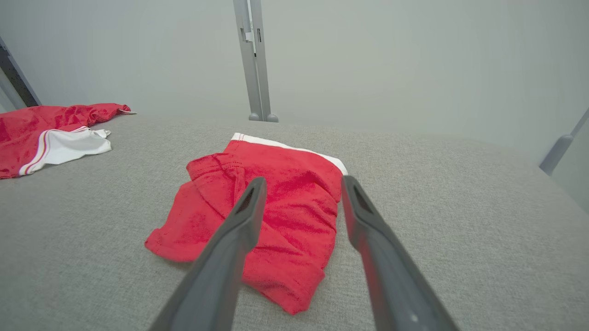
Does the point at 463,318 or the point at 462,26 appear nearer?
the point at 463,318

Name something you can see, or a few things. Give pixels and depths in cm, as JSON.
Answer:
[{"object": "folded garment", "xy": [295, 216], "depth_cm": 21.1}]

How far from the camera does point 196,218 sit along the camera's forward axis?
203 mm

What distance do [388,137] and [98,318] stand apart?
1.403ft

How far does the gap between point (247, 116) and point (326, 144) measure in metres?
0.528

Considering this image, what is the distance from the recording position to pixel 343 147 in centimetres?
36.4

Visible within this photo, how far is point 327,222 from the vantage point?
8.42 inches

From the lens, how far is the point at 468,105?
0.661 meters

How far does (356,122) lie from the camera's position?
75.5 cm

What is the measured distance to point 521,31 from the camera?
1.754ft

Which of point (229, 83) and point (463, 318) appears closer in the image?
point (463, 318)

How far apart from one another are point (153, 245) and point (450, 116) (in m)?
0.804

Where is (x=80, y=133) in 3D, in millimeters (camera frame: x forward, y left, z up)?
(380, 369, 54)

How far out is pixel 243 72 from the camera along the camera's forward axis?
739 mm

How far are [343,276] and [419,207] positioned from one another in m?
0.128

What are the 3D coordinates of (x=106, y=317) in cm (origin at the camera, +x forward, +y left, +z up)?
(17.6, 15.3, -12.4)

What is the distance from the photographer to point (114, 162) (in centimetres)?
33.7

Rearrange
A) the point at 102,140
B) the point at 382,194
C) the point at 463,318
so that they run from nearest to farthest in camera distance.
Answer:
the point at 463,318, the point at 382,194, the point at 102,140
